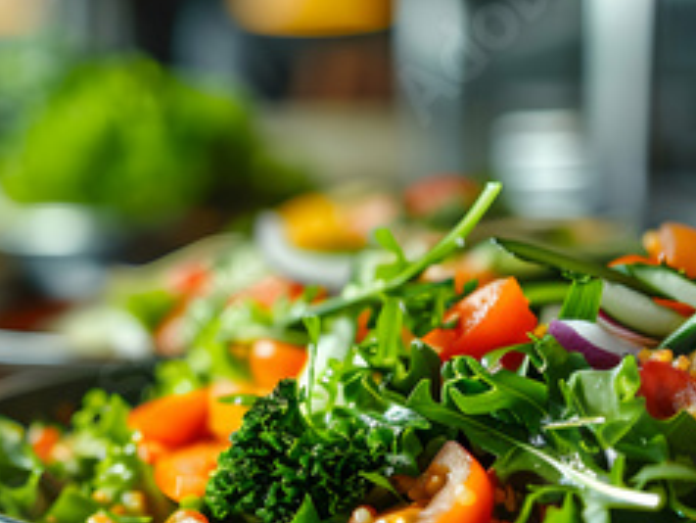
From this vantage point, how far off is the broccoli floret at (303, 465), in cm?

About 50.9 centimeters from the camera.

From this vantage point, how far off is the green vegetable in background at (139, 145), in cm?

About 115.8 centimeters from the camera.

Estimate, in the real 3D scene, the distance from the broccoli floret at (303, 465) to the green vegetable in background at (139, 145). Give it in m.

Roughly 0.668 meters in a straight line.

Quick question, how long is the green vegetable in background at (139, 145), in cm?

18.2 centimeters or so.

